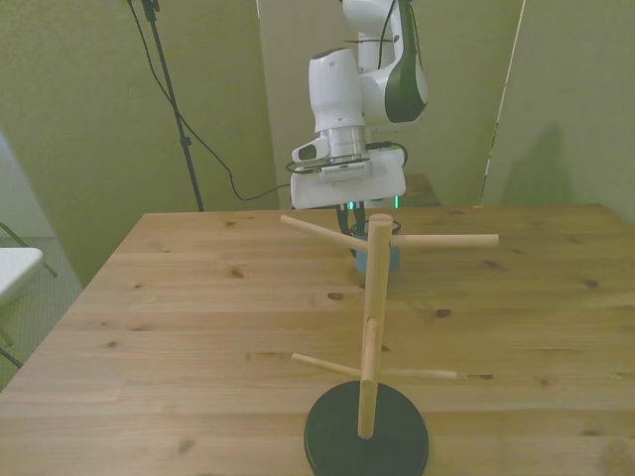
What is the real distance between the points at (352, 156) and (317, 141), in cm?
6.2
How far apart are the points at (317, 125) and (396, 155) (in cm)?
14.4
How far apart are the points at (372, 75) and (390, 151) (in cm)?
13.7
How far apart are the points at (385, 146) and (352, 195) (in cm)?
10.1
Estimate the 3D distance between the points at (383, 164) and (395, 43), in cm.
22.6
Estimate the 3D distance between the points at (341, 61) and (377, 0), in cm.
20.6
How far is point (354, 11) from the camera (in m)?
0.754
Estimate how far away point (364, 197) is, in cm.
67.1
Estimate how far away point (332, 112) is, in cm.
62.9
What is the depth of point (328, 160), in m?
0.661
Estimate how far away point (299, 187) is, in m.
0.676
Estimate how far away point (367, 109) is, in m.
0.683
